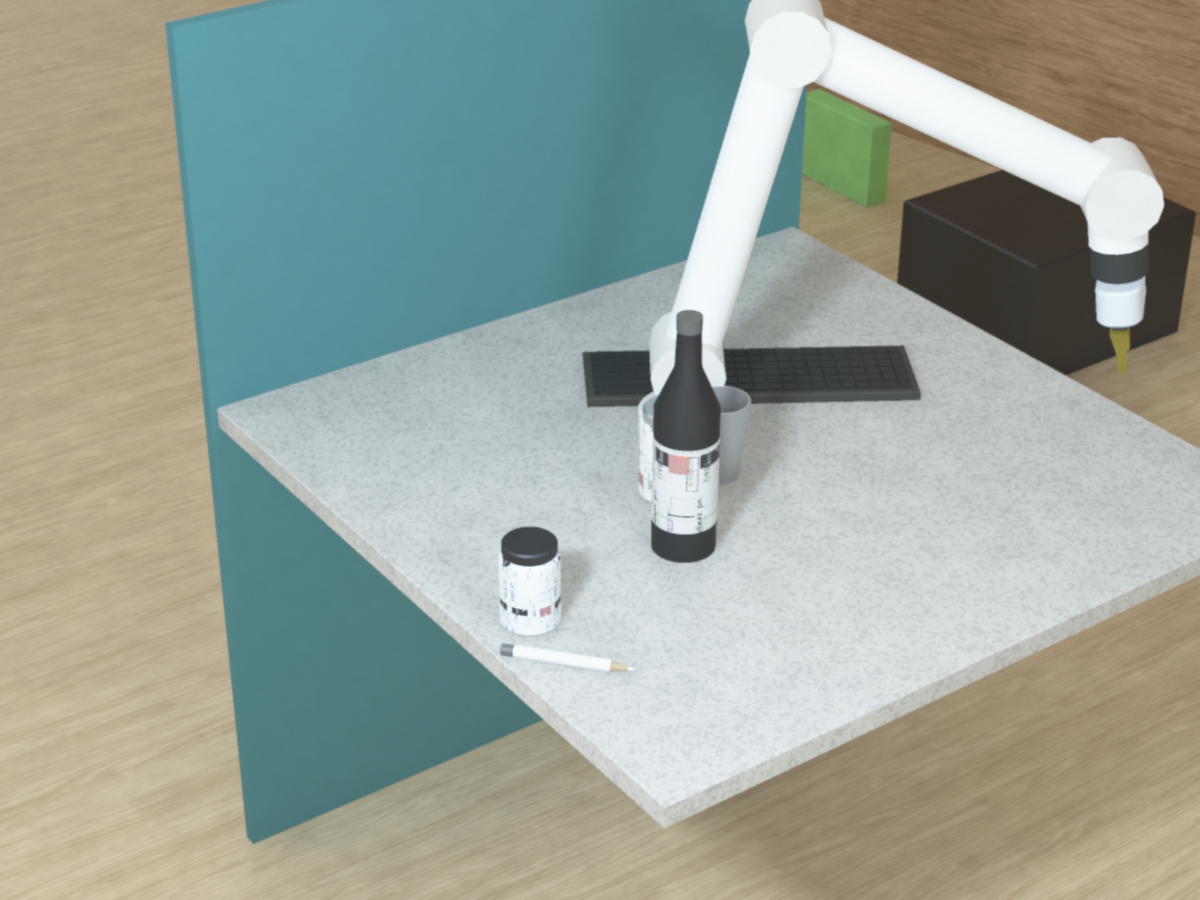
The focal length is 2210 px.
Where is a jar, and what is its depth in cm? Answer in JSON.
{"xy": [530, 581], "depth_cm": 237.9}
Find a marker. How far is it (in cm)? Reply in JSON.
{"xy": [561, 658], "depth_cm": 237.0}
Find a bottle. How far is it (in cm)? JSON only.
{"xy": [685, 452], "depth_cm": 247.2}
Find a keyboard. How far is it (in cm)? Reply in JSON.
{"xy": [768, 375], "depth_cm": 289.9}
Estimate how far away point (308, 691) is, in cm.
315.6
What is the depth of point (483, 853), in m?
3.205
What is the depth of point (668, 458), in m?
2.483
